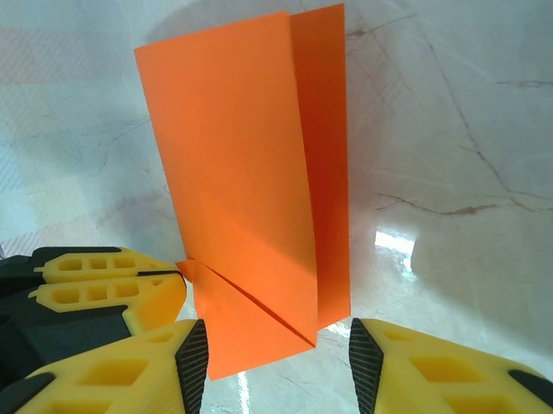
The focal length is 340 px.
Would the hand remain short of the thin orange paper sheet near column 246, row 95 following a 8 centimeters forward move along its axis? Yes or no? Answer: No.
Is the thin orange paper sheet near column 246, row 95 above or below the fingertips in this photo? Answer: Above.
